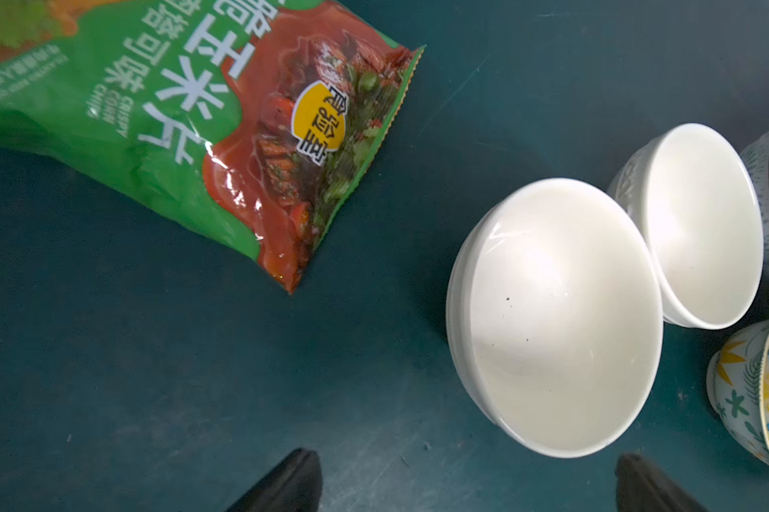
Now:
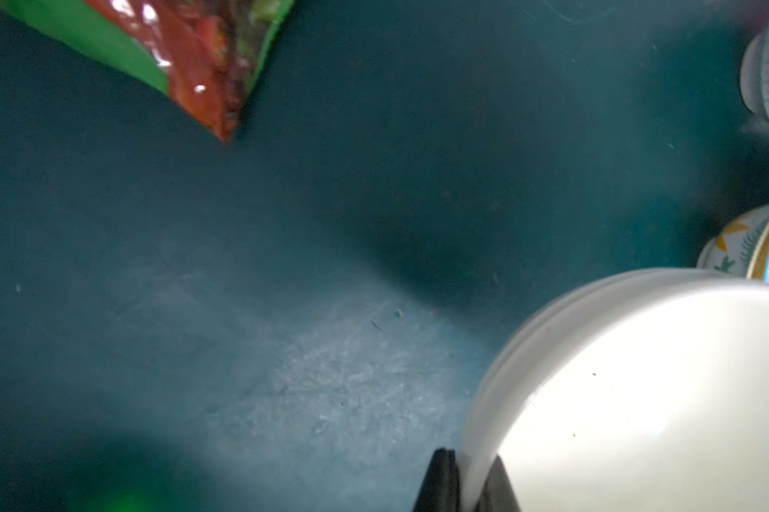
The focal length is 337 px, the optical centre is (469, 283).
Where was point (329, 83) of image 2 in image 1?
[378, 241]
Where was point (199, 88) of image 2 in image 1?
[282, 254]
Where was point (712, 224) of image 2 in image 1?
[712, 343]
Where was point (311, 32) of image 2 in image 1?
[368, 204]
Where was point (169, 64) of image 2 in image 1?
[263, 238]
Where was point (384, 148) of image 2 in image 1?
[420, 291]
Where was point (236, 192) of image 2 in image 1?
[289, 335]
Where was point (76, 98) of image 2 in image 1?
[172, 262]
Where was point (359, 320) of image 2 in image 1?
[389, 457]
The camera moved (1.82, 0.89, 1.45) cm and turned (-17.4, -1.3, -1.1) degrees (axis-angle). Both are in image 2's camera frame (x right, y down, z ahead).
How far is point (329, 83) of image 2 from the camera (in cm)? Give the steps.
Same point in image 1: (378, 241)
Lens distortion: small, but non-square pixels can throw off triangulation
Depth by eye ≈ 14.3 cm
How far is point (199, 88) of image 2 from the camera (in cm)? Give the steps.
Same point in image 1: (282, 254)
Lens distortion: small, but non-square pixels can throw off triangulation
Depth by eye ≈ 11.4 cm
